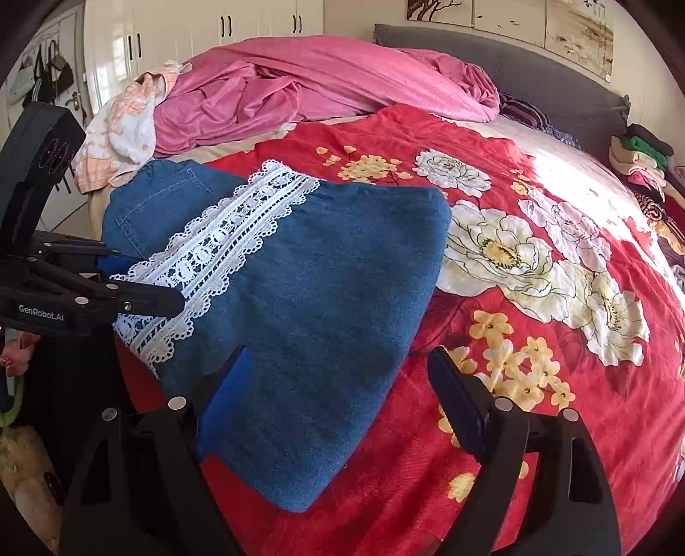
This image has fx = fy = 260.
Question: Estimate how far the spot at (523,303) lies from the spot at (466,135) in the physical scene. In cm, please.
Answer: 51.4 centimeters

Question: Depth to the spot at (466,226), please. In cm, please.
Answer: 22.9 centimeters

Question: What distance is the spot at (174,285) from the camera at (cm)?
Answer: 14.8 centimeters

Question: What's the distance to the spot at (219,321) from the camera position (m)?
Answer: 0.148 meters

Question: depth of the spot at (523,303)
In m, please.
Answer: 0.162 meters

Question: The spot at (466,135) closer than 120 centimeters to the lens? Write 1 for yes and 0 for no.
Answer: 1

